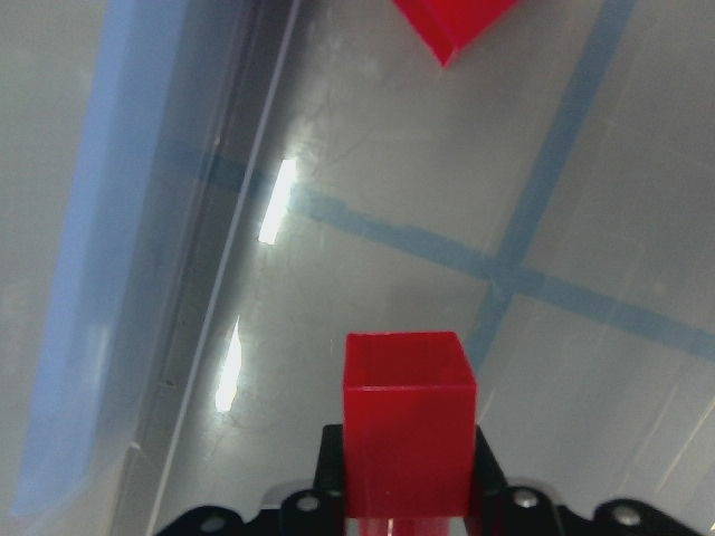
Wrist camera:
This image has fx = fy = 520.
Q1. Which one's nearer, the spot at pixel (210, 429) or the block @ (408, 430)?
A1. the block @ (408, 430)

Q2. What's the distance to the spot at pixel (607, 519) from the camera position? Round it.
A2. 10 cm

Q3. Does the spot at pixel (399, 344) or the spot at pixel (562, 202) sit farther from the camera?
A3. the spot at pixel (562, 202)

